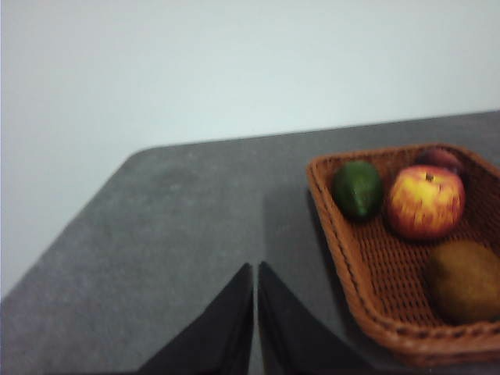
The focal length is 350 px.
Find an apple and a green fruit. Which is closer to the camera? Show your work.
Apple: pixel (426, 198), depth ≈ 32.6 cm
Green fruit: pixel (358, 191), depth ≈ 37.8 cm
Compare the depths: 32.6 < 37.8
Closer to the camera: apple
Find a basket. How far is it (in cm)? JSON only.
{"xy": [380, 266], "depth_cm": 33.8}
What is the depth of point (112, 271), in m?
0.385
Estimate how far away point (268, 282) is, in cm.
10.5
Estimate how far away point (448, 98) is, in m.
0.722
